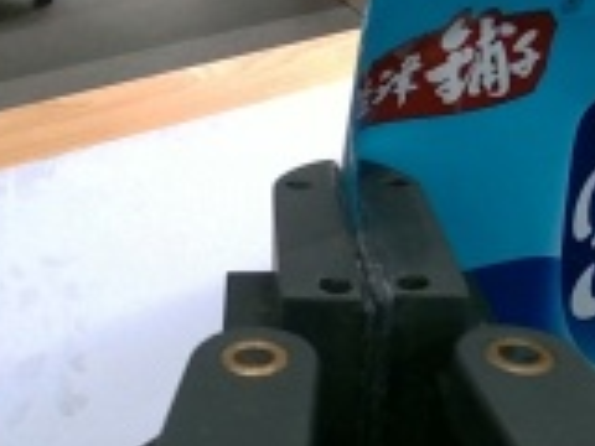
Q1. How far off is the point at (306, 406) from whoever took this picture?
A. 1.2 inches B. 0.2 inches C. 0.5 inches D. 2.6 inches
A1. D. 2.6 inches

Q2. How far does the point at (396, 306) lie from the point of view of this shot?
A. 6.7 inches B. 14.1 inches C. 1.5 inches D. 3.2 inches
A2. D. 3.2 inches

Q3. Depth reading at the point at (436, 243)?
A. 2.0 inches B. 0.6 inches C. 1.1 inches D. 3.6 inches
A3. D. 3.6 inches

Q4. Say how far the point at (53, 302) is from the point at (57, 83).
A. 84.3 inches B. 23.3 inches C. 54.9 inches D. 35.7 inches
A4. C. 54.9 inches

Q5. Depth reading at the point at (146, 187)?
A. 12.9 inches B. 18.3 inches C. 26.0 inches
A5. B. 18.3 inches

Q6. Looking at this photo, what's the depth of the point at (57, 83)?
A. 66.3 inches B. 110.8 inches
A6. A. 66.3 inches

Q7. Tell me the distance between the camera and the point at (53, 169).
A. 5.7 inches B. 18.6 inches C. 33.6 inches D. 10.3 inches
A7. B. 18.6 inches

